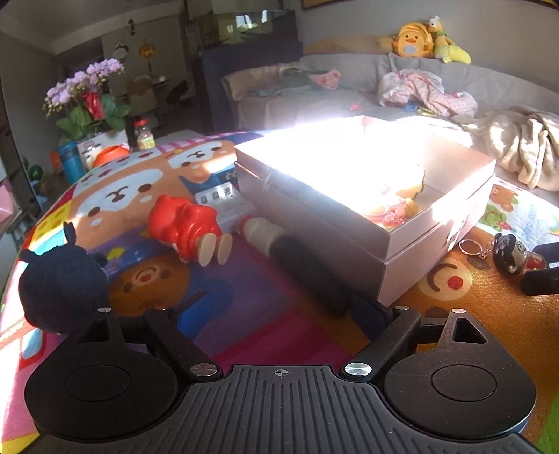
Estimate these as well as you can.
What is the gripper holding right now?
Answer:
The gripper's jaws are apart and it doesn't appear to be holding anything.
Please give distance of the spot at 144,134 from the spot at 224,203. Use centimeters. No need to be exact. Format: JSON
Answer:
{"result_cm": 100}
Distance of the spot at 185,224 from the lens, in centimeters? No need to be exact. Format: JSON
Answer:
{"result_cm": 20}
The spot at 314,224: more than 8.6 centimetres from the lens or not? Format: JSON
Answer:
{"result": true}
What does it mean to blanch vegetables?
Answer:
Boil briefly, then chill in ice water
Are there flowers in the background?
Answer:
Yes, there are.
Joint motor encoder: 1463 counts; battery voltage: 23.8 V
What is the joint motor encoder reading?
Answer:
The joint motor encoder reads 1463 counts.
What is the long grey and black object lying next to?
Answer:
It is lying next to the open white box.
